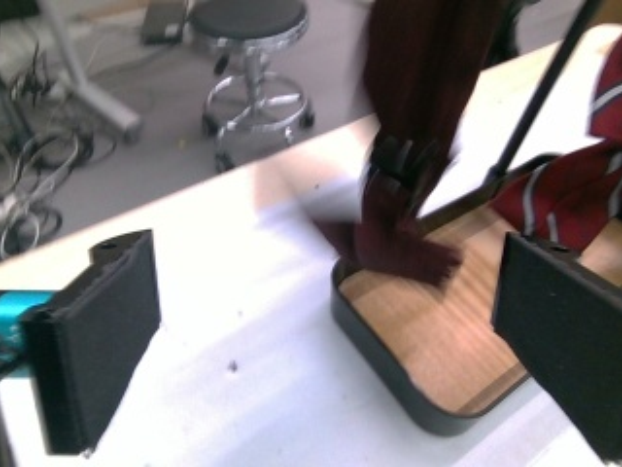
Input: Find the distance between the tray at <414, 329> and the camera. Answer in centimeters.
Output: 22.9 cm
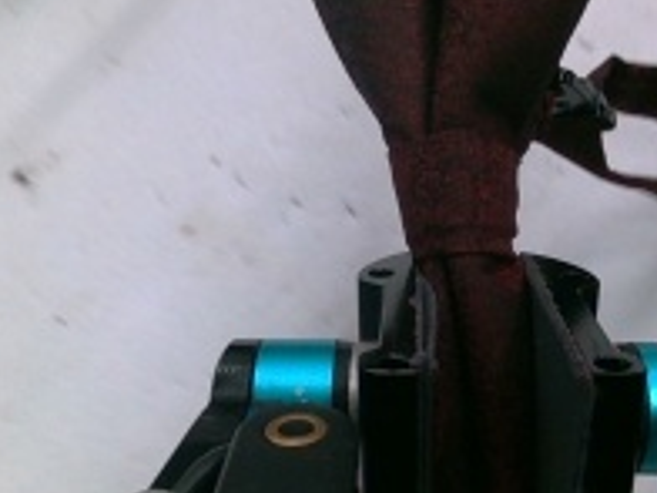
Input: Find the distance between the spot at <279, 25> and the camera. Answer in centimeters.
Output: 21.0 cm
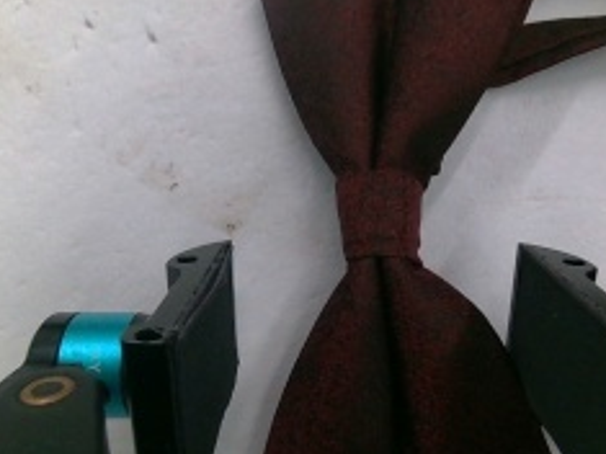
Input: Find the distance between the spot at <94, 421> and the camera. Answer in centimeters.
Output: 6.1 cm
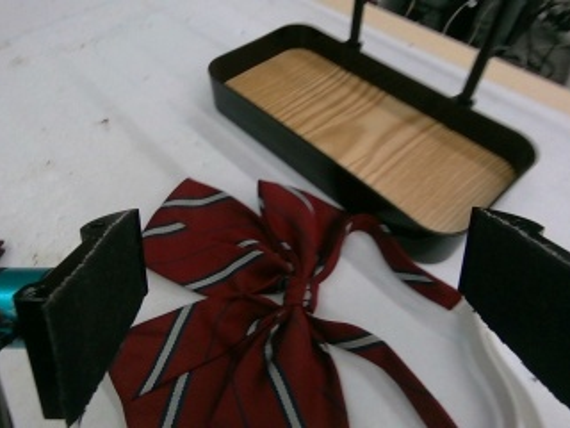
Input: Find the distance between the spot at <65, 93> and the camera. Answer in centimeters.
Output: 29.3 cm
